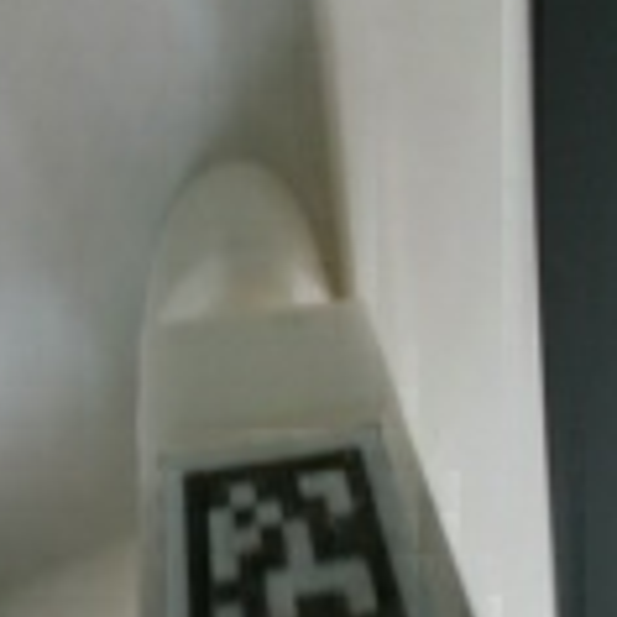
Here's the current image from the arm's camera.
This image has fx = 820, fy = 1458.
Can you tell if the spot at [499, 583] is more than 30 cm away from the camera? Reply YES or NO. NO
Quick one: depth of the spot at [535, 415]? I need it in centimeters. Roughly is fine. It's roughly 13 cm from the lens.
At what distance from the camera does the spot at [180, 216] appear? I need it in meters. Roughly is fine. Maybe 0.14 m.
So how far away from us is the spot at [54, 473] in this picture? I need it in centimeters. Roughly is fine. Close to 15 cm.
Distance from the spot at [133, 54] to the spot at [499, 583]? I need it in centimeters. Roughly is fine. Just about 8 cm.
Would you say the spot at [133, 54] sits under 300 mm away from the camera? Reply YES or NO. YES
